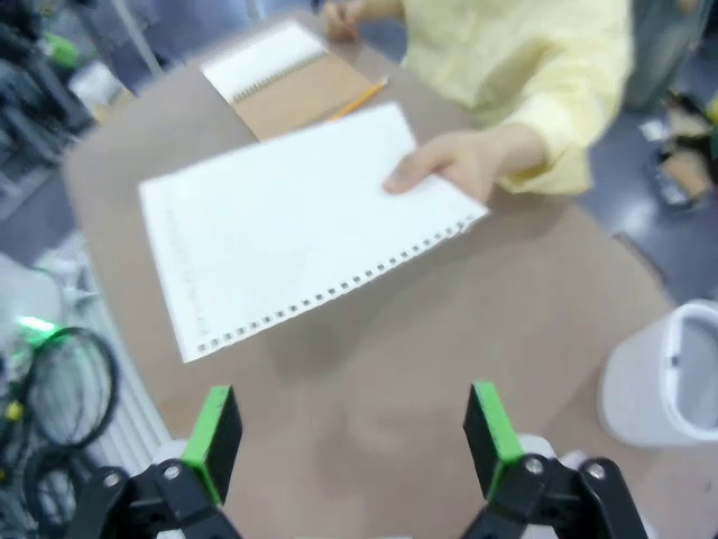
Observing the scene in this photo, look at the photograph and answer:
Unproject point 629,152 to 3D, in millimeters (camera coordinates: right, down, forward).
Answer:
(1324, -617, 1615)

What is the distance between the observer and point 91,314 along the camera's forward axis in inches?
26.43

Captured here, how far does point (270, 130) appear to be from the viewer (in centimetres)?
59.5

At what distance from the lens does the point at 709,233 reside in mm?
1405

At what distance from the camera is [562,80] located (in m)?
0.43

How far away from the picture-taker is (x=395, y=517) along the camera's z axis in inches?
14.92

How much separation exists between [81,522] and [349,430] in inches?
14.71

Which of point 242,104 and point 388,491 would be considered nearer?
point 388,491

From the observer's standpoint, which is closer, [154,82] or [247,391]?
[247,391]

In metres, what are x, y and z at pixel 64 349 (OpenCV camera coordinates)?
(-0.570, 0.138, 0.638)

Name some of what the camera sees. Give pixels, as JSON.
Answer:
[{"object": "paper", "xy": [294, 219]}]

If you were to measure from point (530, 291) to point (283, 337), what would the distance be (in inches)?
11.74

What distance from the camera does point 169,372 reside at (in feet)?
1.52

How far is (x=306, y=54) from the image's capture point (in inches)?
25.99

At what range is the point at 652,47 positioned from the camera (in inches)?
52.99

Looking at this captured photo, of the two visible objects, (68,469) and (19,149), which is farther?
(19,149)

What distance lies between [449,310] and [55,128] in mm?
2327

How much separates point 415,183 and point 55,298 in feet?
2.43
